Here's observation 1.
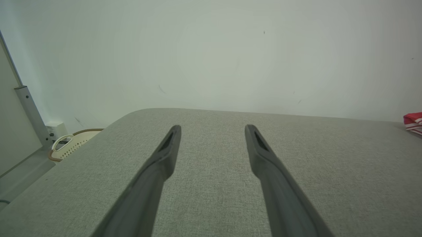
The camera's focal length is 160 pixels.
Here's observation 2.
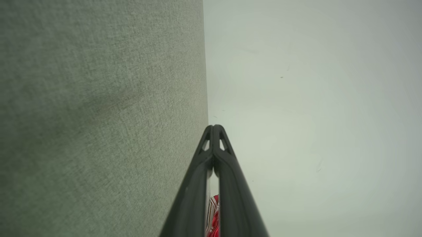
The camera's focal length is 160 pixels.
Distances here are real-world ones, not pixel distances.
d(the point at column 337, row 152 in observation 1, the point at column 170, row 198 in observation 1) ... 313 mm
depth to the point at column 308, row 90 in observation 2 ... 433 mm
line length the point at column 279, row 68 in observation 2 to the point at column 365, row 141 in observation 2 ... 331 mm
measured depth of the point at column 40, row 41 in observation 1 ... 616 mm
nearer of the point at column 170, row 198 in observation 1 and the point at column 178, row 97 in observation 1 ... the point at column 170, row 198 in observation 1
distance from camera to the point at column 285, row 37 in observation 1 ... 536 mm
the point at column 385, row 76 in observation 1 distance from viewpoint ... 545 mm
